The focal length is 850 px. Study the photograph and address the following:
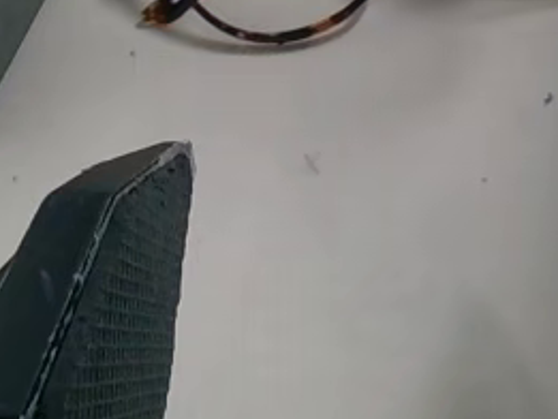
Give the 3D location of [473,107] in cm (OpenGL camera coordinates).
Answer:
(3.9, 2.0, -16.7)

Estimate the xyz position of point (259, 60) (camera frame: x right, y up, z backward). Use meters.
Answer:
(-0.004, 0.033, -0.186)

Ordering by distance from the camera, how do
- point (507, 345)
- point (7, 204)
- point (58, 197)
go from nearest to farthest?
point (58, 197) → point (507, 345) → point (7, 204)

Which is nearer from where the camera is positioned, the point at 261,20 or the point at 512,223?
the point at 512,223

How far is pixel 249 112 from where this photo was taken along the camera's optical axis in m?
0.176

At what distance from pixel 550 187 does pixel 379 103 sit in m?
0.039

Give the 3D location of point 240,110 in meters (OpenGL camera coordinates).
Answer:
(-0.008, 0.021, -0.177)

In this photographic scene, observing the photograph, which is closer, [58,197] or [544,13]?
[58,197]

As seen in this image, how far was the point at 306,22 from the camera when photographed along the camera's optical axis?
191 millimetres

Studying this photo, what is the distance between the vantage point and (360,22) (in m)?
0.189

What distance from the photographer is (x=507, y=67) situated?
0.567 feet

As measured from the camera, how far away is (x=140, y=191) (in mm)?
87

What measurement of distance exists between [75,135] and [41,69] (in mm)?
25

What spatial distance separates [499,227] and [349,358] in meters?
0.036

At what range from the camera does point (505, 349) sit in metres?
0.135

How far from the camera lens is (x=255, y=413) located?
135 millimetres

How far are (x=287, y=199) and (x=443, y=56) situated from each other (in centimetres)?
4.9

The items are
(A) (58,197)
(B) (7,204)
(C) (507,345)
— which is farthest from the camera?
(B) (7,204)

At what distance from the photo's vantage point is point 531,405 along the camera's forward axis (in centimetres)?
12.9

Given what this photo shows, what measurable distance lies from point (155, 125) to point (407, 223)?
59 millimetres

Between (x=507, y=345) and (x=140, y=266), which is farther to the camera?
(x=507, y=345)

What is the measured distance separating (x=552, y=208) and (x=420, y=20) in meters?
0.059

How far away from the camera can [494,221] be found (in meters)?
0.149
